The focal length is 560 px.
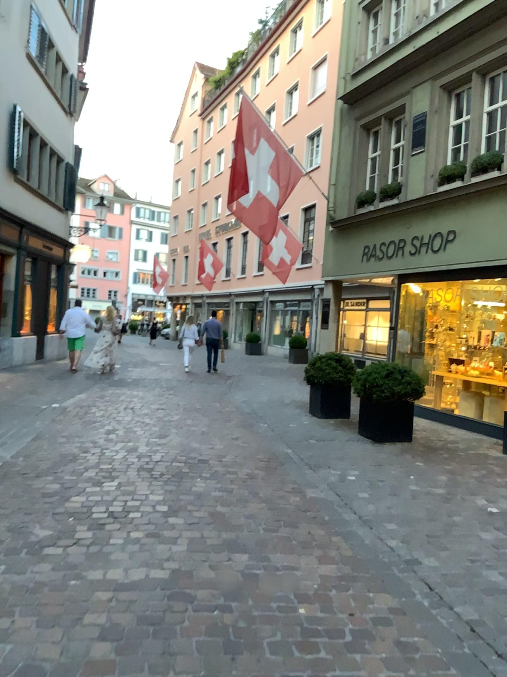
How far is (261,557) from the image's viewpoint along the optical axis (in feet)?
10.5

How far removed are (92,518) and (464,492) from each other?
10.0ft

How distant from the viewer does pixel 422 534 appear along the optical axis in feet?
12.6

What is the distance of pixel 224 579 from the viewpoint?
9.50ft

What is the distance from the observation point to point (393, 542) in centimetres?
368

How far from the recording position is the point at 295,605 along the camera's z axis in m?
2.71

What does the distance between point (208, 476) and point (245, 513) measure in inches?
34.5

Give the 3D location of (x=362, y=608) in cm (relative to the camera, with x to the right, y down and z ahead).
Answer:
(53, 135, 275)

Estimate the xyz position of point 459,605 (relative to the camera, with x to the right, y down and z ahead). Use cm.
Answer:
(105, 139, 287)

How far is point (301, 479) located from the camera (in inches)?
192

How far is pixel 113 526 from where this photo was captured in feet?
11.5

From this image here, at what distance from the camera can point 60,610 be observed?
246 cm

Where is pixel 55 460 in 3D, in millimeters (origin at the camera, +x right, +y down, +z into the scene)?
(-1729, 1131, 4953)

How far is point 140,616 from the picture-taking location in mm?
2465
